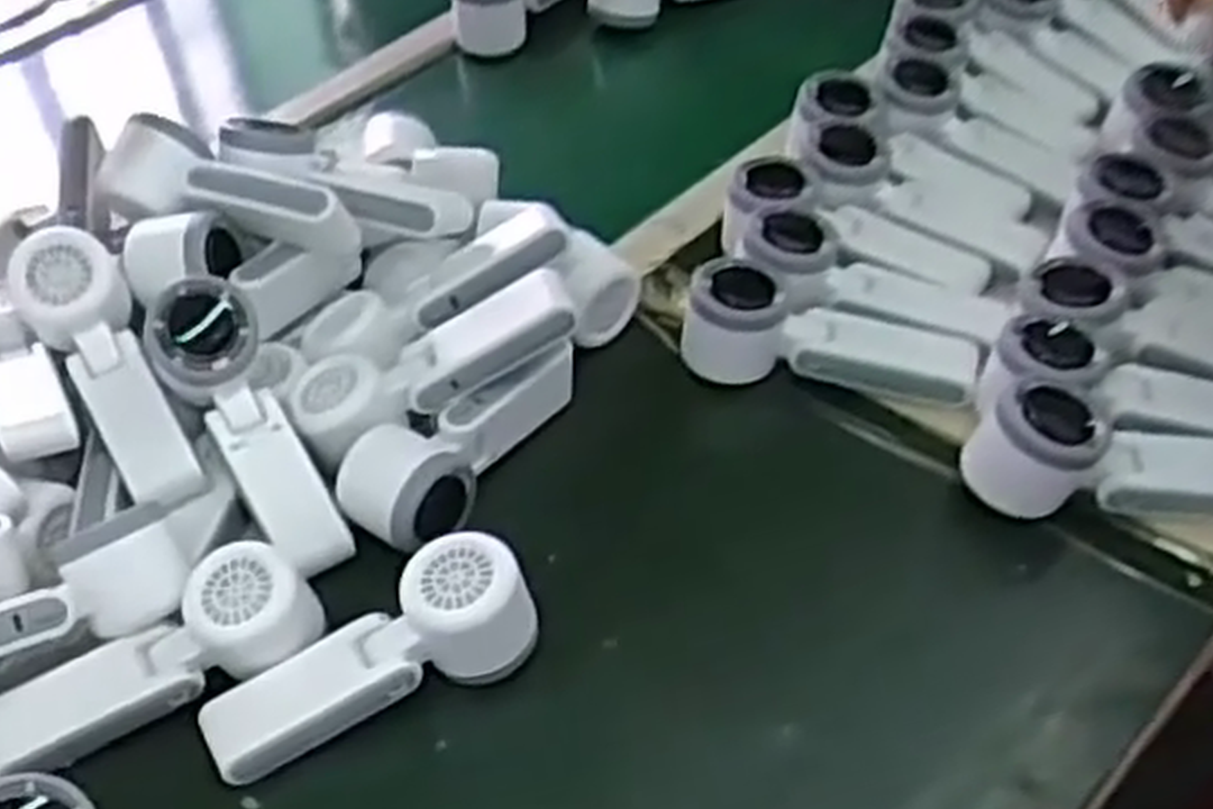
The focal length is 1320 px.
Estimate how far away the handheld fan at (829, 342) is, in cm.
76.3
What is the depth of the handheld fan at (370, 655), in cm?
63.6
